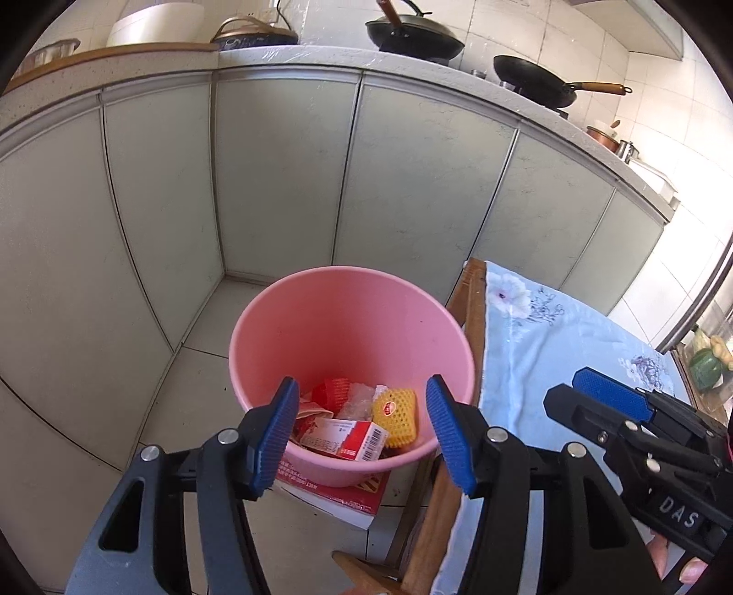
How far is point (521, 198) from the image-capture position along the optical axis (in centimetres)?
64.7

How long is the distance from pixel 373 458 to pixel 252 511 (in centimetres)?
47.9

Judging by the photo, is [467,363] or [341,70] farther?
[341,70]

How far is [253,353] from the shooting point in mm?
251

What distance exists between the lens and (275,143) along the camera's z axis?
598mm

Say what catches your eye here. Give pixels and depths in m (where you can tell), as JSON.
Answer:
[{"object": "pink bucket", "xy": [293, 330], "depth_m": 0.327}, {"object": "yellow foam fruit net", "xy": [396, 414]}]

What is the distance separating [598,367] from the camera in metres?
0.302

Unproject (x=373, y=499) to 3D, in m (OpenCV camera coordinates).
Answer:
(0.012, 0.276, 0.347)

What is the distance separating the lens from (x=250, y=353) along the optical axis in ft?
0.808

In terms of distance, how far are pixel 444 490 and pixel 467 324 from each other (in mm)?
198

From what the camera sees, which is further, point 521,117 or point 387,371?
point 521,117

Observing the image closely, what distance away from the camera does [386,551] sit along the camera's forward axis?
0.455m

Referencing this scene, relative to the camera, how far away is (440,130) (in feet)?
1.816

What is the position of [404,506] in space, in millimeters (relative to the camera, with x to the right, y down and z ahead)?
(90, 453, 535)

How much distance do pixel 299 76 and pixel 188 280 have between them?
1.986 ft

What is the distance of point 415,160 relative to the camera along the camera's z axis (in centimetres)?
61.6

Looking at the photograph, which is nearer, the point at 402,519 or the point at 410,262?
the point at 402,519

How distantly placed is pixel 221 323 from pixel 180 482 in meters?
0.838
